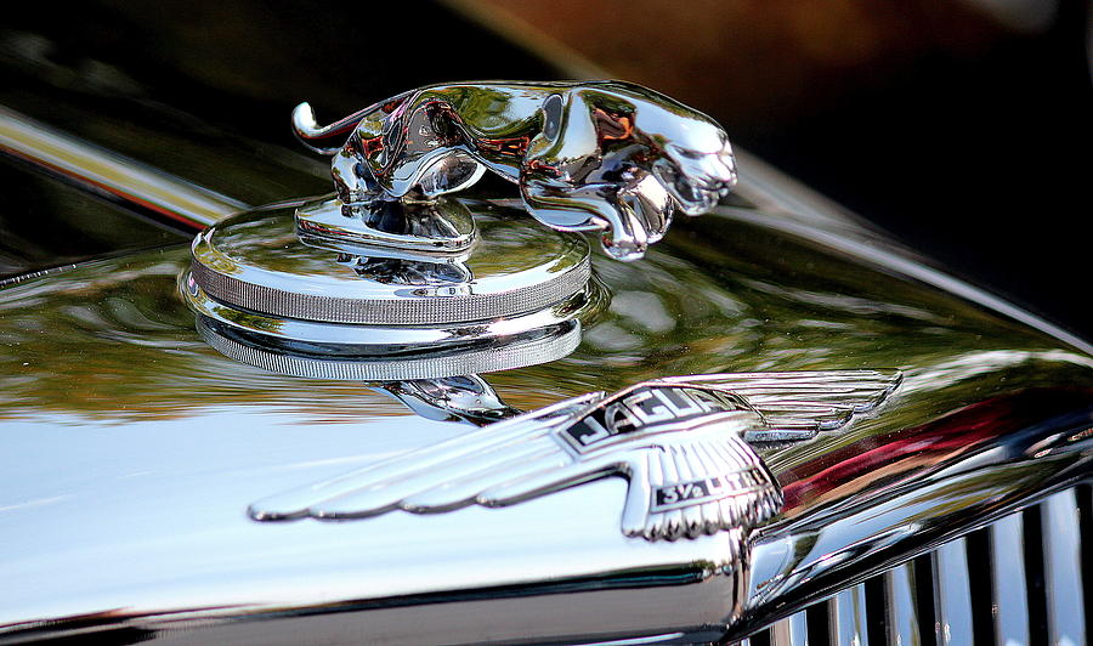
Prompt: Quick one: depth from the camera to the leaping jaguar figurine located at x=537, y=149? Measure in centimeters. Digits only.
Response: 54.9

